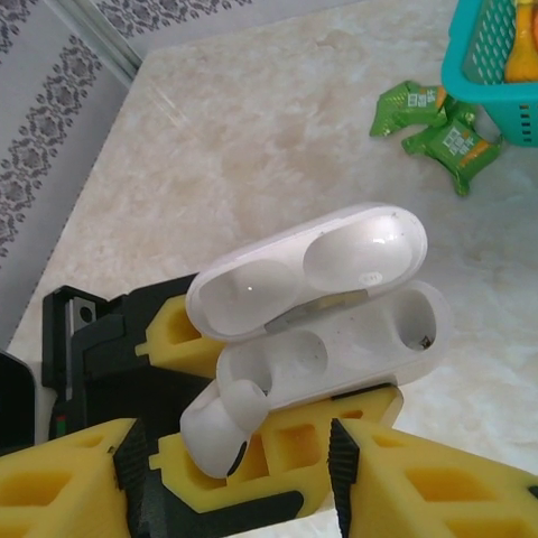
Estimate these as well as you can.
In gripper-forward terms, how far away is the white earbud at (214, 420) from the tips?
0.006 meters
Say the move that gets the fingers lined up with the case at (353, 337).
0.029 meters to the right, 0.011 meters up
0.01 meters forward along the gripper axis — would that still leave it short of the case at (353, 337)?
yes
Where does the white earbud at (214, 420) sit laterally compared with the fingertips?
0.005 meters to the left
